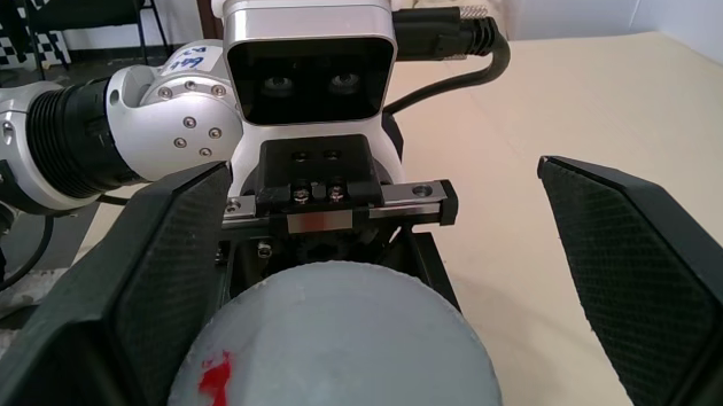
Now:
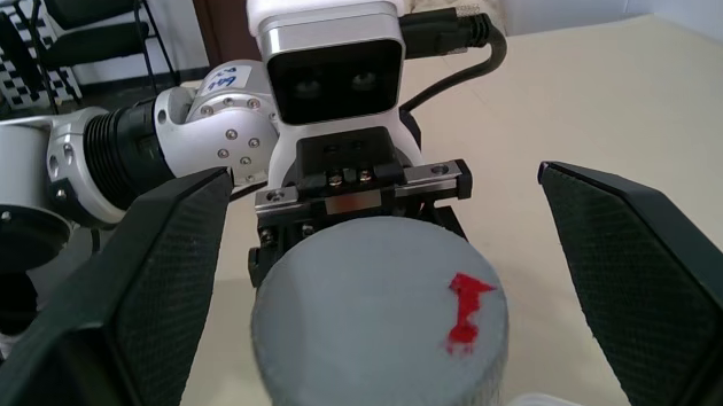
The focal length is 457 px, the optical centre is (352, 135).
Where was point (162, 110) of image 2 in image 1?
[115, 90]
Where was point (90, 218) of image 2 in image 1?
[32, 204]
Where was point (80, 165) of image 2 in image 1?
[21, 146]
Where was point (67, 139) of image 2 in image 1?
[7, 116]
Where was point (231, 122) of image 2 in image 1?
[190, 108]
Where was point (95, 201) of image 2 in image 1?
[37, 186]
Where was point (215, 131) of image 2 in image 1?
[172, 117]
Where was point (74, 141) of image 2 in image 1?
[15, 119]
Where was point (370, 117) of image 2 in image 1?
[348, 123]
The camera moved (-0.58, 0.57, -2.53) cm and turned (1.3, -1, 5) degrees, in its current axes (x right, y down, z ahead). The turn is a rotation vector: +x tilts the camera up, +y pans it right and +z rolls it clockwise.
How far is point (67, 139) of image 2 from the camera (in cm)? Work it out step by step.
In image 1: (7, 116)
Lens distortion: small
Without the rotation = (7, 116) rotated by (-1.3, 1, -5) degrees = (19, 156)
Shift in x = 19 - 67 = -48 px
Pixels from centre = 19 - 352 = -333 px
Depth = (focal length × move right - pixels from centre × move ahead) / shift = (457 × (-0.58) - (-333) × (-2.53)) / (-48) = (-265.06 - 842.49) / (-48) = -1107.55 / (-48) = 23.1 cm
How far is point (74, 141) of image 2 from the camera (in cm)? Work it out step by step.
In image 1: (15, 119)
Lens distortion: small
Without the rotation = (15, 119) rotated by (-1.3, 1, -5) degrees = (27, 158)
Shift in x = 27 - 74 = -47 px
Pixels from centre = 27 - 352 = -325 px
Depth = (focal length × move right - pixels from centre × move ahead) / shift = (457 × (-0.58) - (-325) × (-2.53)) / (-47) = (-265.06 - 822.25) / (-47) = -1087.31 / (-47) = 23.1 cm
